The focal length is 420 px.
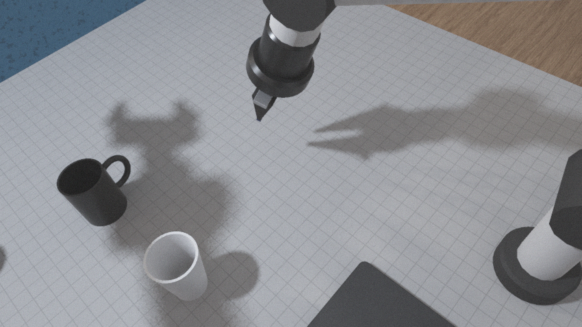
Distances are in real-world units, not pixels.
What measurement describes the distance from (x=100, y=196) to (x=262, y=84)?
0.29 m

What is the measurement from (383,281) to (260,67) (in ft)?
1.03

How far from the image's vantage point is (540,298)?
1.650ft

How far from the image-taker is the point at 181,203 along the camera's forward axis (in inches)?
25.62

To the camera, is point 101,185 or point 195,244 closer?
point 195,244

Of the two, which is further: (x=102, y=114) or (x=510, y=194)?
(x=102, y=114)

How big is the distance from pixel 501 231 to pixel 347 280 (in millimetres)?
232

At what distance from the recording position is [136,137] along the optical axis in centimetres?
74.0

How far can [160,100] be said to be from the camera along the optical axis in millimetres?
792

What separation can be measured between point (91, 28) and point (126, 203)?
1.646 ft

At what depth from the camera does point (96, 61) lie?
876mm

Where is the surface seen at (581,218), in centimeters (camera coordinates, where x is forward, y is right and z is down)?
(38.6, 26.9, 5.2)

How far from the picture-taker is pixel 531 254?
493 mm

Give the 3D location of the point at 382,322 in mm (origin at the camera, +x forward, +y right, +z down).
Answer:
(512, 112, 196)

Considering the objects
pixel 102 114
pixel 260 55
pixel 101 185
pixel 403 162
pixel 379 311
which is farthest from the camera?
pixel 102 114

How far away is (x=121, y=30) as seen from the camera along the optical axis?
938 mm

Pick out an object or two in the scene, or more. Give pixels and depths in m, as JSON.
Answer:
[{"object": "cup", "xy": [175, 263], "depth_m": 0.557}, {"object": "mug", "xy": [100, 197], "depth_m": 0.590}]

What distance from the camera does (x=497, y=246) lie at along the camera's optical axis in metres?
0.56
